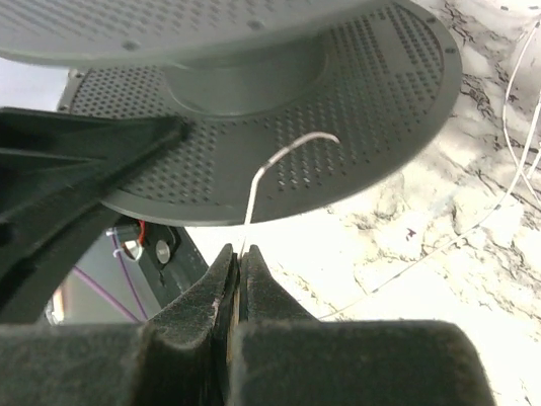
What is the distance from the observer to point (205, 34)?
8.9 cm

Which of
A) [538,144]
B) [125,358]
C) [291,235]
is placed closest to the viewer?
[125,358]

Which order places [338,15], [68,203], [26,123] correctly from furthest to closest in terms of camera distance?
1. [26,123]
2. [68,203]
3. [338,15]

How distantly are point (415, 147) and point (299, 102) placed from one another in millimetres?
53

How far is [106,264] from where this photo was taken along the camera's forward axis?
0.642m

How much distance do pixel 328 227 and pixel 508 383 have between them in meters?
0.162

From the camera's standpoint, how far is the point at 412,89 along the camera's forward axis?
0.529ft

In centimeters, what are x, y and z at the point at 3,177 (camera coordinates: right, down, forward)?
(-10.6, -1.0, 15.4)

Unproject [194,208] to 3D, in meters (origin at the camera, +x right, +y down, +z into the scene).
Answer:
(-0.027, 0.002, 0.141)

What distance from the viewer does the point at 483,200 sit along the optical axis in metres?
0.252

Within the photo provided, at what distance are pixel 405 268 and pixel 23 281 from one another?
0.244 meters

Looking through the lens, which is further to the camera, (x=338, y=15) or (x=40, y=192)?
(x=40, y=192)

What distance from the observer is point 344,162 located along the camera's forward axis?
5.64 inches

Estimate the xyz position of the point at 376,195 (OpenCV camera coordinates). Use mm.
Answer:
(80, -5, 303)

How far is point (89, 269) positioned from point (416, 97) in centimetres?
67.3

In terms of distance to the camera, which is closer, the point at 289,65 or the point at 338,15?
the point at 338,15

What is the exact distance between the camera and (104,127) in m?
0.167

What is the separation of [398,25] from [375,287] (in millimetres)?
195

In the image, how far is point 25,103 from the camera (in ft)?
2.167

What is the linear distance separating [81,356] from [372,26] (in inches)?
7.95

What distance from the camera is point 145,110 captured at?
18.5 centimetres

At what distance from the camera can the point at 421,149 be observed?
143 mm

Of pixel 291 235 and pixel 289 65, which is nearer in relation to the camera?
pixel 289 65
